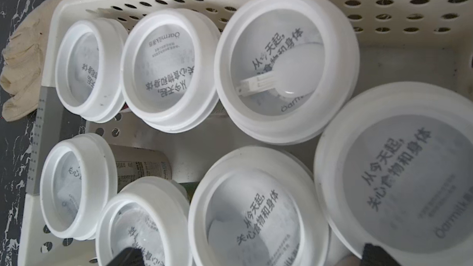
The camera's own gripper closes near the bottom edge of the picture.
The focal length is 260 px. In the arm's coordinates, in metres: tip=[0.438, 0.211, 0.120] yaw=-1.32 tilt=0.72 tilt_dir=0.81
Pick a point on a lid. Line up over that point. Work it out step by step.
Lid: pixel (259, 222)
Spot straight below the gripper: (279, 237)
Error right in the picture: about -0.011 m
Error up in the picture: about 0.005 m
Picture right, in the arm's axes = (cos(yaw), sin(yaw)) = (cos(-1.32), sin(-1.32)) = (0.248, -0.969)
Picture up, in the arm's axes = (-sin(yaw), cos(yaw)) = (0.969, 0.248)
Move = error right * picture right + error up * picture up = -0.011 * (0.248, -0.969) + 0.005 * (0.969, 0.248) = (0.002, 0.012) m
New position = tip + move = (0.438, 0.211) + (0.002, 0.012) = (0.440, 0.223) m
Length of the move = sqrt(0.002^2 + 0.012^2) = 0.012 m
Lined up before moving (within 0.02 m)? 0.012 < 0.02, so yes
